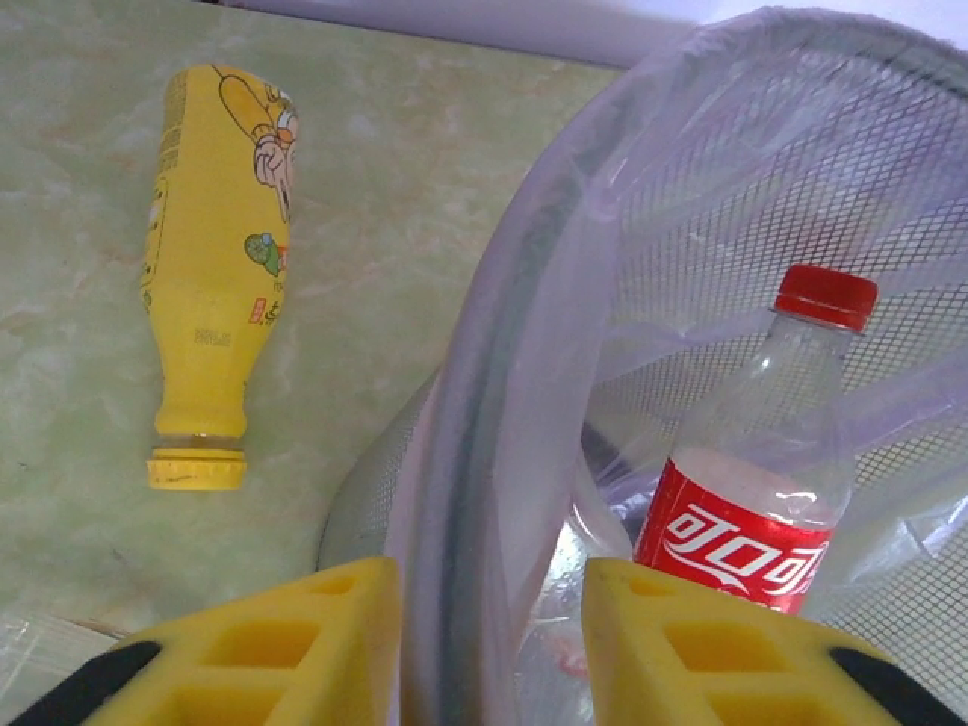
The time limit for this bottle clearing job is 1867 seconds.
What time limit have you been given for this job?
1867 seconds

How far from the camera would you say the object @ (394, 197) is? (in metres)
0.400m.

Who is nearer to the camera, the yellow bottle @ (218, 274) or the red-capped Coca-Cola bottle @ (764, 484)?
The red-capped Coca-Cola bottle.

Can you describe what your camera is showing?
My yellow gripper fingers are at the rim of a lined mesh bin holding a red-labelled bottle, while a yellow bottle lies on the green marbled surface beside it.

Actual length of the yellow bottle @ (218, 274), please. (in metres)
0.206m.

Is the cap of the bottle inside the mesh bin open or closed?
Closed

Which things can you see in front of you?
I can see a yellow bottle, a mesh bin with a clear plastic liner, a clear bottle with a red label and my yellow gripper fingers.

